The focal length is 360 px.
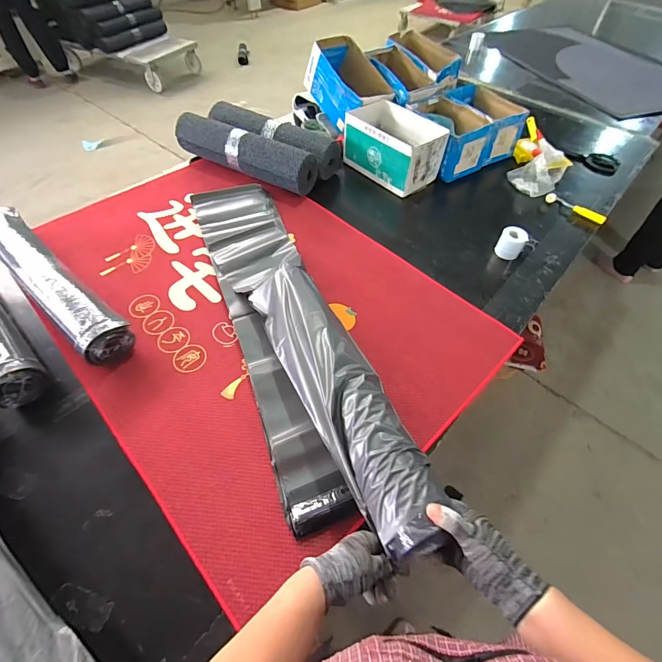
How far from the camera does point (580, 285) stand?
1.903 meters

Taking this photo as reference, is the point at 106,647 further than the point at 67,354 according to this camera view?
No

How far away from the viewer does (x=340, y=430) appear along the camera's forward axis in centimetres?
56.9

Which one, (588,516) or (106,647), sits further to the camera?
(588,516)

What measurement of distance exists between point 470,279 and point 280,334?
0.561 meters

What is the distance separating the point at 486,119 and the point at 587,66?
101.0 cm

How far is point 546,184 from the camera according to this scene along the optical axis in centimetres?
110.7

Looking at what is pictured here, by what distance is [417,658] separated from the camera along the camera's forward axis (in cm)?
30.0

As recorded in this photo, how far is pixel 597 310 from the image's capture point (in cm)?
184.4

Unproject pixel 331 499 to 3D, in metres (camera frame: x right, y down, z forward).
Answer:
(0.000, 0.284, 0.604)

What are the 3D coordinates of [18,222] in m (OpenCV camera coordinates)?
(-0.775, -0.269, 0.890)

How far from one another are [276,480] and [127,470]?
0.278 metres

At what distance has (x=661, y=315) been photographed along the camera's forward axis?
189.1 cm

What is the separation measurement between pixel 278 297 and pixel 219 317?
0.183m

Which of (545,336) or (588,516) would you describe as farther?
(545,336)

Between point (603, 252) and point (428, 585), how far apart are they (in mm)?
1967

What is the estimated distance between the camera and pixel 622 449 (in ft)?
4.767

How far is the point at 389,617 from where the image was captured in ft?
3.788

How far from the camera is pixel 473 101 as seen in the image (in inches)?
48.67

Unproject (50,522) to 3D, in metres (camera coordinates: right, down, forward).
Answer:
(-0.477, 0.325, 0.611)

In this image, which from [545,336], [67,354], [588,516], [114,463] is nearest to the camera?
[114,463]

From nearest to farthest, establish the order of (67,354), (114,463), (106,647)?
(106,647)
(114,463)
(67,354)

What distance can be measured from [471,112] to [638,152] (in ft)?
1.914
